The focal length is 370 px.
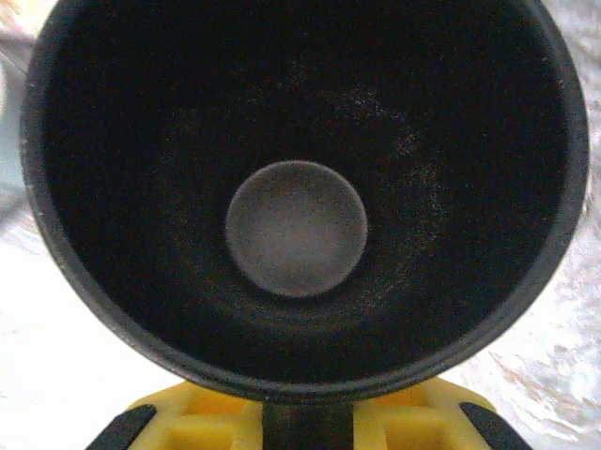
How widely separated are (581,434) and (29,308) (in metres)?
0.407

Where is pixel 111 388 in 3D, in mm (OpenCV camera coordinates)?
(-137, 117, 260)

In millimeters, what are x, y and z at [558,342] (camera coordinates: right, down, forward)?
(187, 86, 264)

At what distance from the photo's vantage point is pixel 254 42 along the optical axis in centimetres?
9.0

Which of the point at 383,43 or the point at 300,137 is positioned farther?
the point at 300,137

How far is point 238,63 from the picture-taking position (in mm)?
95

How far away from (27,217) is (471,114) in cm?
31.9

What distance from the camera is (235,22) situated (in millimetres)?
83

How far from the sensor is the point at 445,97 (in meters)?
0.084

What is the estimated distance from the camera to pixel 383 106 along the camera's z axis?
0.101 meters

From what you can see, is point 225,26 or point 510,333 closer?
point 225,26

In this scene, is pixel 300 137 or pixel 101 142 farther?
pixel 300 137

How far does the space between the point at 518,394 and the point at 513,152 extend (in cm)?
25.8

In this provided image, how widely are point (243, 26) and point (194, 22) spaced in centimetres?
1.2

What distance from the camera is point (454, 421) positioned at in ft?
0.186

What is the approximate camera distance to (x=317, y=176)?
13.2 centimetres

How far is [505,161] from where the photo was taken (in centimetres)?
7.2
